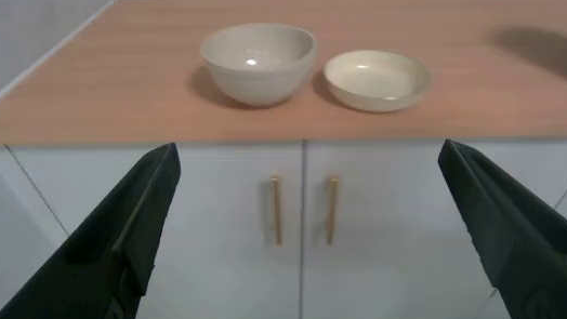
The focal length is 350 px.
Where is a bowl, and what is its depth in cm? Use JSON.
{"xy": [259, 55], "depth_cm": 51.0}
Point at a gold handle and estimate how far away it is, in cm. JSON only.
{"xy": [333, 177], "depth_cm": 51.1}
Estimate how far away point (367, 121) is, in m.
0.440
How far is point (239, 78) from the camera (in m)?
0.398
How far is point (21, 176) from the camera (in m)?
0.502
